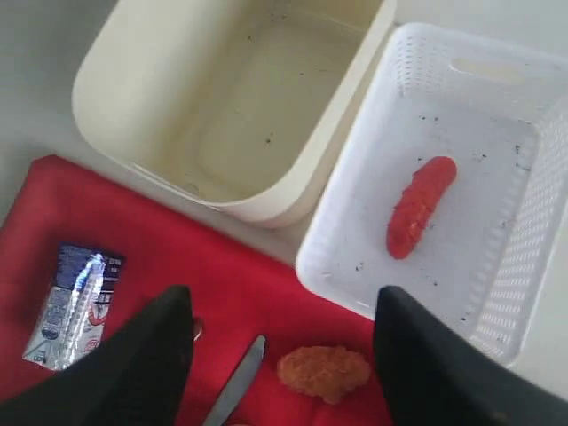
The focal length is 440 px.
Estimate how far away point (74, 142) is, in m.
0.47
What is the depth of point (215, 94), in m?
0.44
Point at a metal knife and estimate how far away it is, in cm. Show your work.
Location: (240, 382)
Edge pixels: (229, 378), (247, 389)
Size in pixels = √((247 - 229)² + (389 - 378)²) = 21 px
Real size ≈ 1.8 cm
Depth = focal length · real size / size in pixels = 440 · 1.8 / 21 = 37.7 cm
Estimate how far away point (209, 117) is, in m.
0.44
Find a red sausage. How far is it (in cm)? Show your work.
Location: (417, 204)
Edge pixels: (390, 253), (445, 157)
Size in pixels = √((445 - 390)² + (253 - 157)²) = 111 px
Real size ≈ 9.4 cm
Depth = focal length · real size / size in pixels = 440 · 9.4 / 111 = 37.3 cm
